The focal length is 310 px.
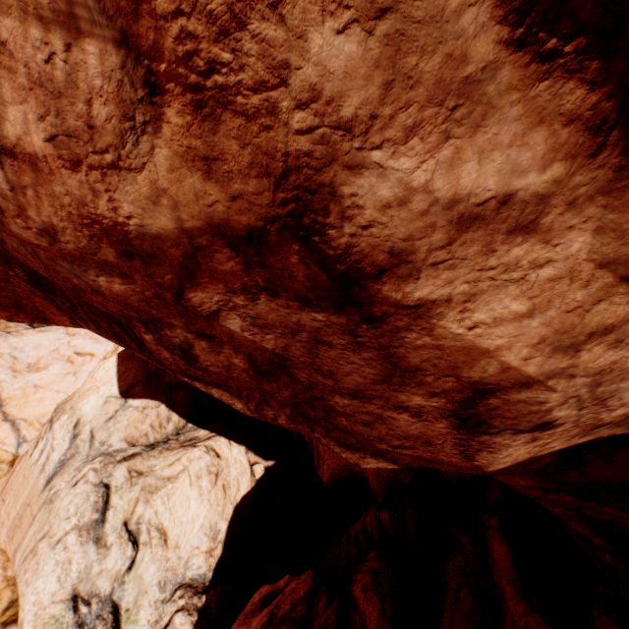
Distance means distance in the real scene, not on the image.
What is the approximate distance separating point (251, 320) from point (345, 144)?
140 centimetres

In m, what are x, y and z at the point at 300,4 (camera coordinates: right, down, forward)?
(-0.05, -1.01, 1.02)

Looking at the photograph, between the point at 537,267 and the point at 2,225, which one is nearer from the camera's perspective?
the point at 537,267

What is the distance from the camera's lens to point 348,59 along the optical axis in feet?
3.57

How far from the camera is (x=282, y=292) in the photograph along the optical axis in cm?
201

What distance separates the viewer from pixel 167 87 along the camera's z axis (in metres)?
1.22

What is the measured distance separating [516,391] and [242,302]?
1910 millimetres

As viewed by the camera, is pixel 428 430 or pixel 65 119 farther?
pixel 428 430

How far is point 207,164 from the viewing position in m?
1.38

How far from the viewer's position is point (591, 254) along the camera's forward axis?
151cm

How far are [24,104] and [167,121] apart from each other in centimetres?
74

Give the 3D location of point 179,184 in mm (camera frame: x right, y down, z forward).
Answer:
(-635, -612, 1478)

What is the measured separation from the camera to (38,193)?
68.4 inches

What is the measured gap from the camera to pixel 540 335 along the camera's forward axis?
1.75 m

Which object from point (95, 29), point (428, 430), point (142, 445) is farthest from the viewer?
point (142, 445)

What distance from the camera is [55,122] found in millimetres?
1420

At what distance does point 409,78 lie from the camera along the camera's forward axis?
3.59ft

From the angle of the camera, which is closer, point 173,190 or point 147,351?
point 173,190

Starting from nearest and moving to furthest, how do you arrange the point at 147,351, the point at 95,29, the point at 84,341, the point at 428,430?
the point at 95,29
the point at 428,430
the point at 147,351
the point at 84,341

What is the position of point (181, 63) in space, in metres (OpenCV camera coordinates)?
(-0.49, -0.92, 1.15)

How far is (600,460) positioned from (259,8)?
4386 millimetres

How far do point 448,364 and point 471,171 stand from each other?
118cm

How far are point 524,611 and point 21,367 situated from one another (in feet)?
59.9
